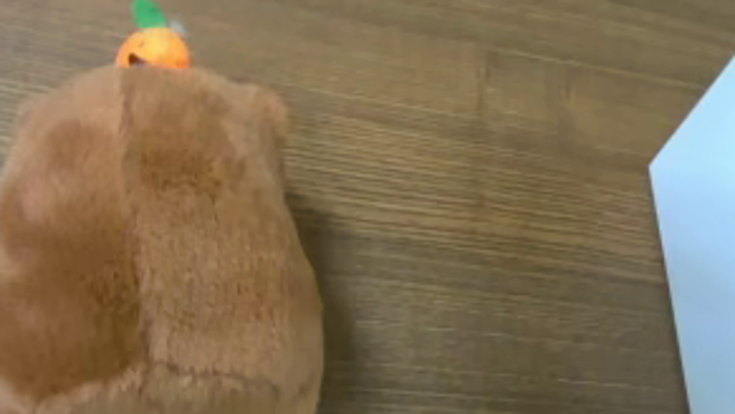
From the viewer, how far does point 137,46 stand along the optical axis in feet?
0.832

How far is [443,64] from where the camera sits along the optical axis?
34.2 cm

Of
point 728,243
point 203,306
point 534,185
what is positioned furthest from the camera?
point 534,185

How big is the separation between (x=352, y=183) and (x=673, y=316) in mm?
129

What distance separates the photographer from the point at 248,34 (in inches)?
13.04

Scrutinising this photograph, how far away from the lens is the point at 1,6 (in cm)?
31.8

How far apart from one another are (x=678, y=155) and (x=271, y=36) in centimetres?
16.3

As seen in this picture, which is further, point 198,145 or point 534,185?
point 534,185

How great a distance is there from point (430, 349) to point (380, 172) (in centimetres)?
7.1

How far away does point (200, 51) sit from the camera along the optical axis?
0.323 m

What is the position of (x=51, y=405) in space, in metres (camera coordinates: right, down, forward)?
(-0.068, 0.044, 0.192)

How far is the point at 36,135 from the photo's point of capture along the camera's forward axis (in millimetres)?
202

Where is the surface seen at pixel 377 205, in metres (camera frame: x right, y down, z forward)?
(0.005, 0.000, 0.298)

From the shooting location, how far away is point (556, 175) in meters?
0.321

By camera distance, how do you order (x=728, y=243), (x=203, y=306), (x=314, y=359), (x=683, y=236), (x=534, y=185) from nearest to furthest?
(x=203, y=306), (x=314, y=359), (x=728, y=243), (x=683, y=236), (x=534, y=185)

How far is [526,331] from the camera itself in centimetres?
28.0

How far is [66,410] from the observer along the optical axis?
19.2cm

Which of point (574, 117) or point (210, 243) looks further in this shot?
point (574, 117)

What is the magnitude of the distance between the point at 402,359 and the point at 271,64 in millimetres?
127

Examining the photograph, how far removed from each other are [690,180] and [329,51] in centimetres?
14.8

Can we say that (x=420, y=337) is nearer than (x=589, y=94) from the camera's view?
Yes

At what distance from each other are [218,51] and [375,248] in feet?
0.320

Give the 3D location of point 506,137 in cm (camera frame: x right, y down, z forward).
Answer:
(5.6, -2.8, 32.7)
